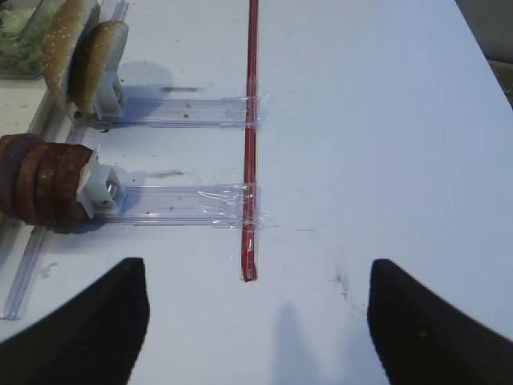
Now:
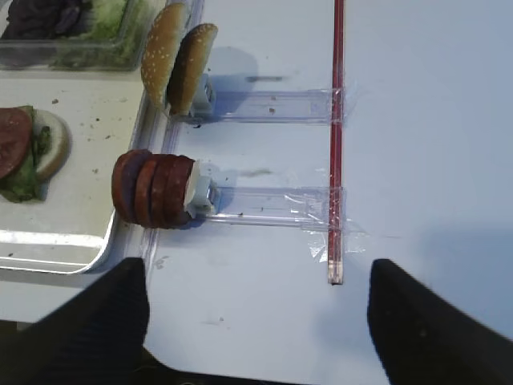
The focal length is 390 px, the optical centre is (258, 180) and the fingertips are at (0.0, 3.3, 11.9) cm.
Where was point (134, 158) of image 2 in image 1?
[20, 140]
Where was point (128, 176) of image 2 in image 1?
[11, 157]
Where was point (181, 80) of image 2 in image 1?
[84, 67]
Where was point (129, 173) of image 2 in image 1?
[13, 155]
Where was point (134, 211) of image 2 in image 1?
[15, 199]
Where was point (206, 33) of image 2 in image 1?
[114, 24]
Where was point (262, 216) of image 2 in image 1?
[171, 215]
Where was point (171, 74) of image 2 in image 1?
[73, 57]
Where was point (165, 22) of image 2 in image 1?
[69, 4]
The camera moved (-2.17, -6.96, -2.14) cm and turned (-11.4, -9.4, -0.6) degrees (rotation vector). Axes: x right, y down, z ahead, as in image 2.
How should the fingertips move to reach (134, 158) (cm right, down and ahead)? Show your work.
Match in image 1: (20, 140)
Lens distortion: small
Corrected for the turn = (20, 140) rotated by (11.4, 9.4, 0.6) degrees = (94, 63)
Disparity in y = 63 − 158 = -95 px
Pixels from centre = 63 − 180 = -117 px
Depth = (focal length × move down − pixels from centre × move ahead) / disparity = (390 × (-6.96) − (-117) × (-2.14)) / (-95) = (-2714.4 − 250.38) / (-95) = -2964.78 / (-95) = 31.2 cm
Right of the camera = (x − centre x) × depth / focal length = (134 − 258) × 31.2 / 390 = -9.9 cm
Down from the camera = (y − centre y) × depth / focal length = (158 − 180) × 31.2 / 390 = -1.8 cm
Offset = (right, down, depth) − fingertips = (-9.9, -1.8, 31.2) − (0.0, 3.3, 11.9) = (-9.9, -5.1, 19.3) cm
Between the fingers? no
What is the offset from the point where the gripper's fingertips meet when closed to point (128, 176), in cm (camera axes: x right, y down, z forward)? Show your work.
Match in image 1: (11, 157)
Lens distortion: small
Corrected for the turn = (11, 157) rotated by (11.4, 9.4, 0.6) degrees = (88, 80)
Disparity in y = 80 − 176 = -96 px
Pixels from centre = 80 − 180 = -100 px
Depth = (focal length × move down − pixels from centre × move ahead) / disparity = (390 × (-6.96) − (-100) × (-2.14)) / (-96) = (-2714.4 − 214) / (-96) = -2928.4 / (-96) = 30.5 cm
Right of the camera = (x − centre x) × depth / focal length = (128 − 258) × 30.5 / 390 = -10.2 cm
Down from the camera = (y − centre y) × depth / focal length = (176 − 180) × 30.5 / 390 = -0.3 cm
Offset = (right, down, depth) − fingertips = (-10.2, -0.3, 30.5) − (0.0, 3.3, 11.9) = (-10.2, -3.6, 18.6) cm
Between the fingers? no
